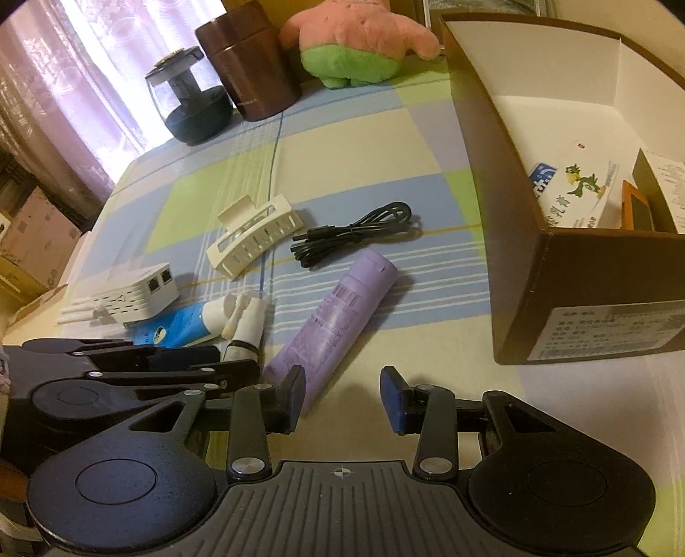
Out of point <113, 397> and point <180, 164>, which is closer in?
Point <113, 397> is the nearer one.
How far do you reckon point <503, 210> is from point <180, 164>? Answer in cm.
About 50.0 centimeters apart.
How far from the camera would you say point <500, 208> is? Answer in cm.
Roughly 13.9 centimeters.
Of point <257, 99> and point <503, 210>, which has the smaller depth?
Point <503, 210>.
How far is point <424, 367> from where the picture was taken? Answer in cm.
It's 18.7 centimeters away.
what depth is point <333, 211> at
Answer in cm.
Around 28.1 centimeters.
